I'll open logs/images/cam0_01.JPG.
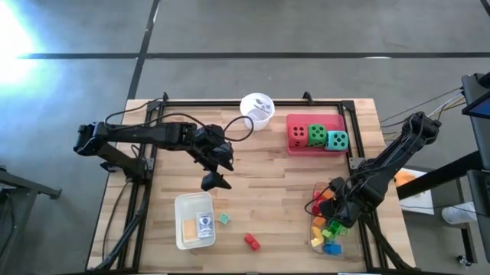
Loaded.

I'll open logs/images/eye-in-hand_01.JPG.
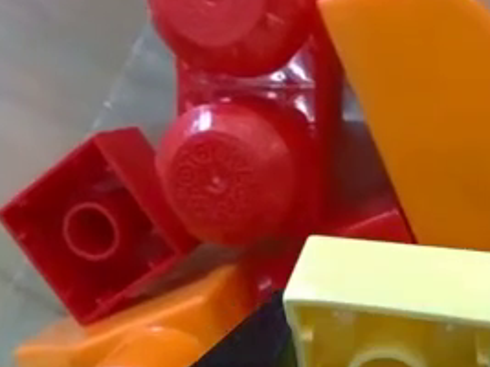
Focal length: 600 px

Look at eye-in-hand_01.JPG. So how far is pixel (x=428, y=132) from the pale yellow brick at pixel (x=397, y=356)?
The 3D distance between pixel (x=428, y=132) and the pale yellow brick at pixel (x=397, y=356) comes to 0.041 meters.
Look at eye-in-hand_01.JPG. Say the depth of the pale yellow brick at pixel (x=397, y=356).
The camera is separated from the pale yellow brick at pixel (x=397, y=356) by 0.086 meters.
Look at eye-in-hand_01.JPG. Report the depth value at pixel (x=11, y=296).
The depth of pixel (x=11, y=296) is 0.179 meters.
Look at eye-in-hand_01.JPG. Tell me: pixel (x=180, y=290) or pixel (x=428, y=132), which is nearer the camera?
Between pixel (x=180, y=290) and pixel (x=428, y=132), the one more in the foreground is pixel (x=428, y=132).
